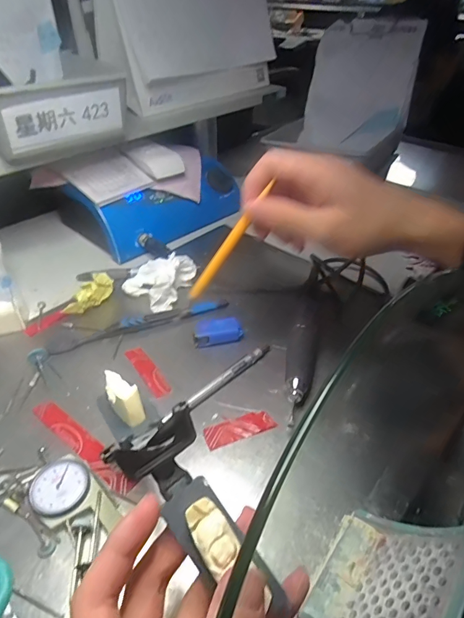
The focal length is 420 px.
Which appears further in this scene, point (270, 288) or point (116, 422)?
point (270, 288)

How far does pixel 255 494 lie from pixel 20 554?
151mm

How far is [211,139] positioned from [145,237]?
254mm

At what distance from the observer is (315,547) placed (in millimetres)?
257

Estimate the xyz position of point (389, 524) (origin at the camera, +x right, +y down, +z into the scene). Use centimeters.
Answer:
(9.4, 12.9, 24.8)

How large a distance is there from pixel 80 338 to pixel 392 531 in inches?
11.84

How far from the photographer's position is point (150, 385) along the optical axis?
354mm

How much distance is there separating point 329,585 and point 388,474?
9.6 centimetres

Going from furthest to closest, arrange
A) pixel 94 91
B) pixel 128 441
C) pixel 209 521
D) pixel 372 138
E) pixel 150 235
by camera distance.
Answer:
1. pixel 372 138
2. pixel 150 235
3. pixel 94 91
4. pixel 128 441
5. pixel 209 521

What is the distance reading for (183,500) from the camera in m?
0.195

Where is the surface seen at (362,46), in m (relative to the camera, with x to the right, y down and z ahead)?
(0.205, -0.415, 0.653)

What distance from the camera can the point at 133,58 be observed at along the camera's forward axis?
493mm

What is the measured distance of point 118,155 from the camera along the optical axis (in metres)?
0.546

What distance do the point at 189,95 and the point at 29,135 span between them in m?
0.358

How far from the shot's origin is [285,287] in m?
0.450

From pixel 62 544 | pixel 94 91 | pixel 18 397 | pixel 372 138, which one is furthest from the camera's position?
pixel 372 138

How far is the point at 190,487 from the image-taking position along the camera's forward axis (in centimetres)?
19.9

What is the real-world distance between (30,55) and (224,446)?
0.511 meters

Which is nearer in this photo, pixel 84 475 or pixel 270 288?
pixel 84 475

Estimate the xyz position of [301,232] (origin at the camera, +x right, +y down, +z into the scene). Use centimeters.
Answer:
(5.2, -5.8, 31.1)

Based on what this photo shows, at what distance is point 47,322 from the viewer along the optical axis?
1.381ft

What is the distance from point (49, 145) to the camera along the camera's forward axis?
412 mm

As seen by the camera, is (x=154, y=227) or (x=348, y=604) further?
(x=154, y=227)
